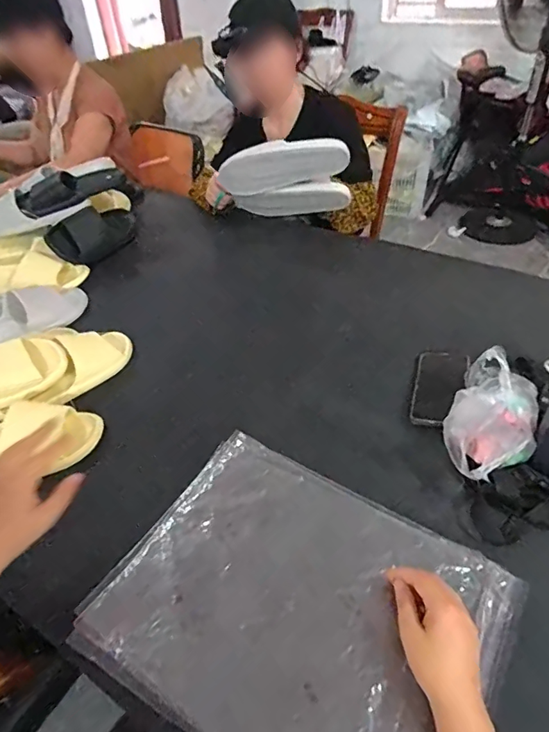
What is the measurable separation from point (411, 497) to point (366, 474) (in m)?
0.077

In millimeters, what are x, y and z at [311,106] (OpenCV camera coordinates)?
(101, -711, 1248)

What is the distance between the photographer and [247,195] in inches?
42.82

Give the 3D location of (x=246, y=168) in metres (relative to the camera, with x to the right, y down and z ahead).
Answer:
(-0.063, -0.445, 1.032)

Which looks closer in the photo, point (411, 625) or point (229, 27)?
point (411, 625)

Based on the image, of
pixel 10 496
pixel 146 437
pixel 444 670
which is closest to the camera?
pixel 444 670

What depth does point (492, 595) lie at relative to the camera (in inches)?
19.05

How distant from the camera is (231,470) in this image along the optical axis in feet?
2.008

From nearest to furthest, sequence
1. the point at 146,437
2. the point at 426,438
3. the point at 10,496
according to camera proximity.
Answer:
1. the point at 10,496
2. the point at 426,438
3. the point at 146,437

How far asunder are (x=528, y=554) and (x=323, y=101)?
119.4cm

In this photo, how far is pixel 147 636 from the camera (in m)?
0.476

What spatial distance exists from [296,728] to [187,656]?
12.3 cm

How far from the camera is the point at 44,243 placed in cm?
107.3

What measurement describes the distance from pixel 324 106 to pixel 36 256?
844mm

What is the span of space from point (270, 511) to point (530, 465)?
1.096 feet

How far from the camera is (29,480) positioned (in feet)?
1.628

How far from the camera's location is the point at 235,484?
60.0 cm

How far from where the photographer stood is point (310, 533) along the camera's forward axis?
54.8 cm

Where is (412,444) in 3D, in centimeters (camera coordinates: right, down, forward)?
(19.8, 11.3, 65.9)

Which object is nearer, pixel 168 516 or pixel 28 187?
pixel 168 516

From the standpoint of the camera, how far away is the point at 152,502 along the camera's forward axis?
0.740m

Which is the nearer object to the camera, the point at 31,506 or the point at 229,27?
the point at 31,506

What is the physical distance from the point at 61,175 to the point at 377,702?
3.816ft
